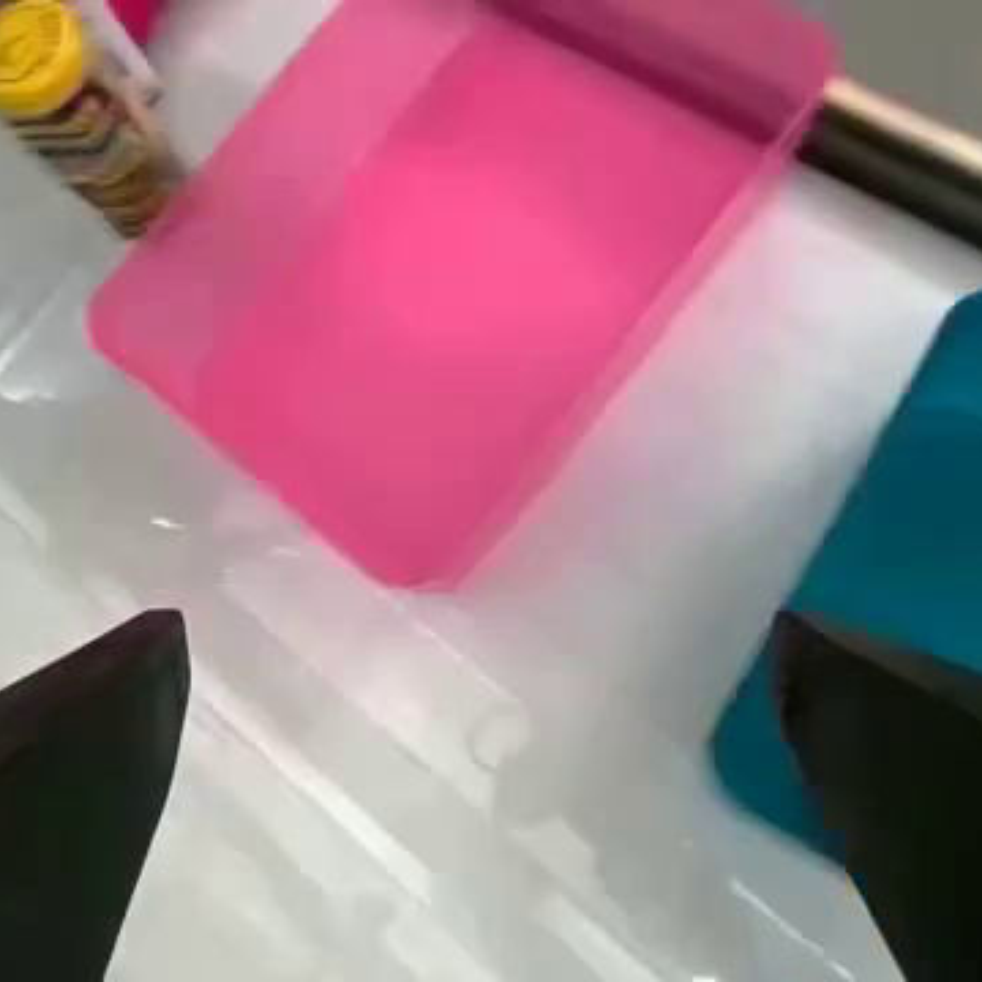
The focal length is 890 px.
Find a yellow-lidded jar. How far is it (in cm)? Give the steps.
Pixel: (39, 64)
Edge pixels: (30, 144), (114, 93)
Span in pixels = √((114 - 30)² + (144 - 93)²) = 98 px
Physical span ≈ 4.0 cm
Distance = focal length × physical span / span in pixels = 890 × 4.0 / 98 = 36.3 cm
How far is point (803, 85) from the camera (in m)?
0.327
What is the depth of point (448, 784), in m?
0.339
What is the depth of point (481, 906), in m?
0.324
